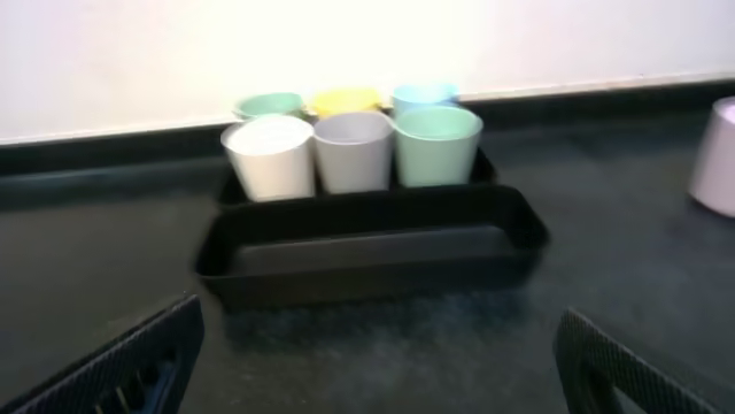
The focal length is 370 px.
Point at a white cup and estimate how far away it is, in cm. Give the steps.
Location: (267, 143)
Edge pixels: (230, 158), (309, 157)
Span in pixels = √((309 - 230)² + (158 - 157)²) = 79 px
Physical span ≈ 7.0 cm
Distance from the camera = focal length × physical span / span in pixels = 370 × 7.0 / 79 = 32.8 cm
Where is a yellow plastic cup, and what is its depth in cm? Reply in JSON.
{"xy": [348, 99], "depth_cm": 41.8}
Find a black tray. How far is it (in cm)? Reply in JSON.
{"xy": [484, 174], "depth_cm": 35.4}
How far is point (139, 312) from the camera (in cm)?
28.9
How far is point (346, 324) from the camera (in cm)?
26.5
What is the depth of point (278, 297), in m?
0.275
